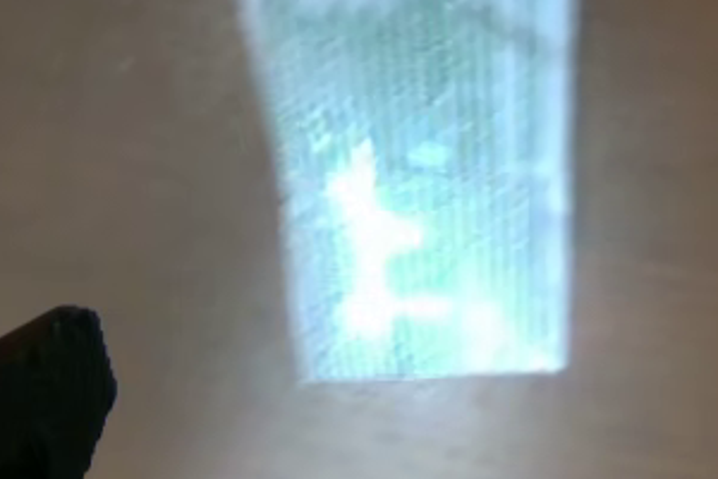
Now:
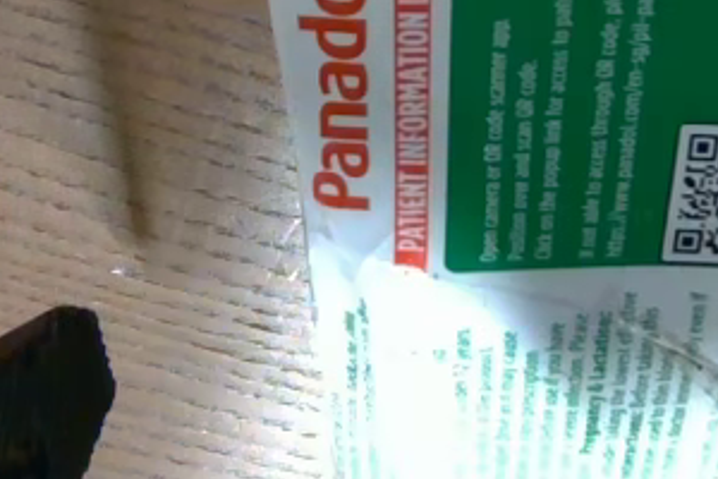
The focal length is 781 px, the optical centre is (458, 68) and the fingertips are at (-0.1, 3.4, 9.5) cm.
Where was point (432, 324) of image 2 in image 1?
[312, 2]
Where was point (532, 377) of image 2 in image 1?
[381, 40]
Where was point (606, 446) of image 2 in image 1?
[443, 98]
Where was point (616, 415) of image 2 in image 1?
[444, 71]
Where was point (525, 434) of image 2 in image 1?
[383, 89]
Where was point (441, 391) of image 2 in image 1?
[322, 55]
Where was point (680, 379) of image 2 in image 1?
[483, 41]
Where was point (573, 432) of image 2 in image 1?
[417, 86]
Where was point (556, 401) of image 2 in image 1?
[400, 60]
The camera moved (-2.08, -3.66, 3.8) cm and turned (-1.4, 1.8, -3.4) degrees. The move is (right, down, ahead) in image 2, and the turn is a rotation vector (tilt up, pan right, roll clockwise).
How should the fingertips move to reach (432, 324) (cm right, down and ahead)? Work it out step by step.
Same point in image 1: (312, 2)
Lens distortion: small
With the camera's turn undone = (312, 2) rotated by (1.4, -1.8, 3.4) degrees = (291, -27)
Parallax in y = -27 - 324 = -351 px
Pixels from centre = -27 - 68 = -95 px
Depth = (focal length · move down - pixels from centre · move ahead) / parallax = (781 · (-3.66) - (-95) · 3.8) / (-351) = (-2858.46 - (-361)) / (-351) = -2497.46 / (-351) = 7.1 cm
Right of the camera = (x - centre x) · depth / focal length = (432 - 458) · 7.1 / 781 = -0.2 cm
Down from the camera = (y - centre y) · depth / focal length = (324 - 68) · 7.1 / 781 = 2.3 cm
From the fingertips = (right, down, depth) - fingertips = (-0.2, 2.3, 7.1) - (-0.1, 3.4, 9.5) = (-0.1, -1.1, -2.4) cm
Between the fingers? no
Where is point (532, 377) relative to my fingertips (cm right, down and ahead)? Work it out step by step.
Same point in image 1: (381, 40)
Lens distortion: small
With the camera's turn undone = (381, 40) rotated by (1.4, -1.8, 3.4) degrees = (358, 15)
Parallax in y = 15 - 377 = -362 px
Pixels from centre = 15 - 68 = -53 px
Depth = (focal length · move down - pixels from centre · move ahead) / parallax = (781 · (-3.66) - (-53) · 3.8) / (-362) = (-2858.46 - (-201.4)) / (-362) = -2657.06 / (-362) = 7.3 cm
Right of the camera = (x - centre x) · depth / focal length = (532 - 458) · 7.3 / 781 = 0.7 cm
Down from the camera = (y - centre y) · depth / focal length = (377 - 68) · 7.3 / 781 = 2.9 cm
From the fingertips = (right, down, depth) - fingertips = (0.7, 2.9, 7.3) - (-0.1, 3.4, 9.5) = (0.8, -0.5, -2.2) cm
Between the fingers? maybe
